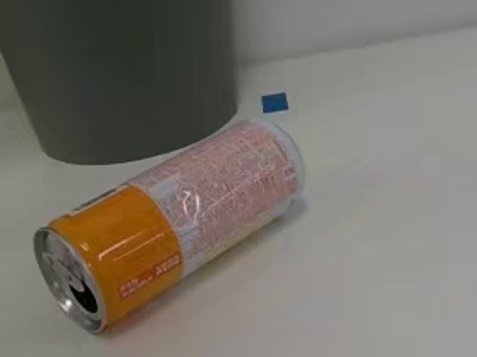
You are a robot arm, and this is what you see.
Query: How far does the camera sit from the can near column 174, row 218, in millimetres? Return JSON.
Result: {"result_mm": 289}
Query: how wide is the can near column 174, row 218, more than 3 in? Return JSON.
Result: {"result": false}
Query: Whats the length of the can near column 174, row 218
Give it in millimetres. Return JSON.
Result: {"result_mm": 138}
